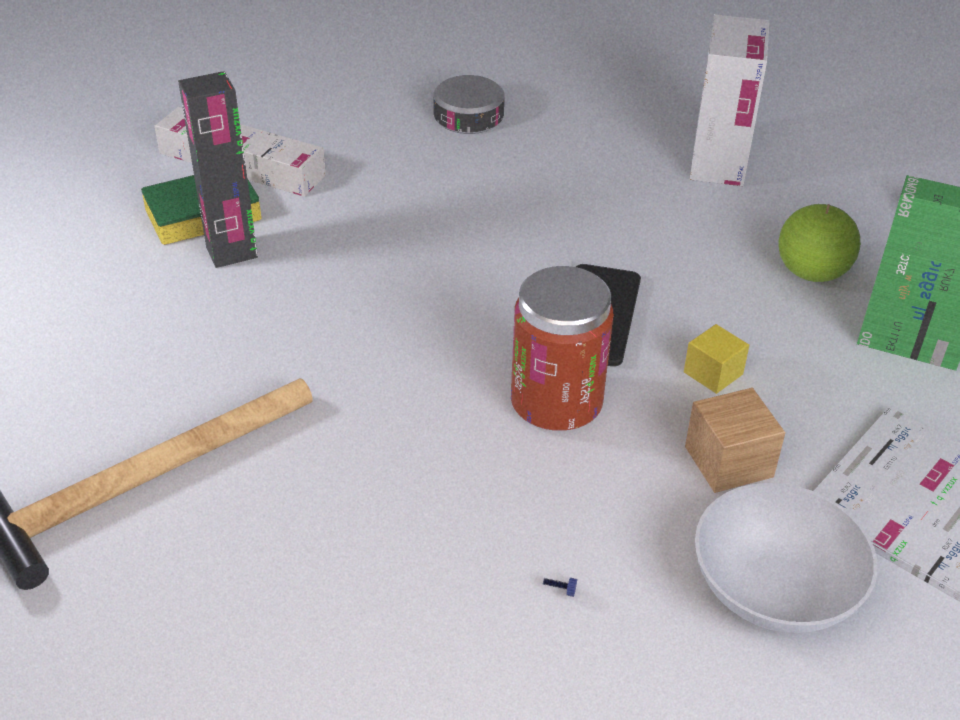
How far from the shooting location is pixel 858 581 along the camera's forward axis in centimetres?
96.9

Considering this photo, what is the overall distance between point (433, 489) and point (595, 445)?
15.2cm

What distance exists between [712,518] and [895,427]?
22.9cm

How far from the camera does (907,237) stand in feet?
3.662

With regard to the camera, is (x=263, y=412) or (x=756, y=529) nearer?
(x=756, y=529)

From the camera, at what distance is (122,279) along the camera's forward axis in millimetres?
1270

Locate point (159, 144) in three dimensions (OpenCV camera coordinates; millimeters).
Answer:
(-368, -247, 1429)

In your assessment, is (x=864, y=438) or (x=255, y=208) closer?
(x=864, y=438)

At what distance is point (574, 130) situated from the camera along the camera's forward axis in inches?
58.62

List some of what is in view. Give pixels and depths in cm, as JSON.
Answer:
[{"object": "can", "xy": [468, 104], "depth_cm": 146.2}, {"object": "jar", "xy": [561, 347], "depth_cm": 104.5}]

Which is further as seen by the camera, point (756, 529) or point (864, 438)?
point (864, 438)

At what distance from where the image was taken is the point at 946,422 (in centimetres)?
113.6

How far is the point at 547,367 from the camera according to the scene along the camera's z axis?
1.064 m

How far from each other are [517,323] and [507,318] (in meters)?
0.170

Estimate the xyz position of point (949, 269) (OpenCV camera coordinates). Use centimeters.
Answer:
(42.2, -8.1, 112.0)

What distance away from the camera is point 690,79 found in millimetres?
1581

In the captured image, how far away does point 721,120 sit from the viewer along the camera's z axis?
135.7cm

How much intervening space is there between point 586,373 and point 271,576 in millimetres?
314
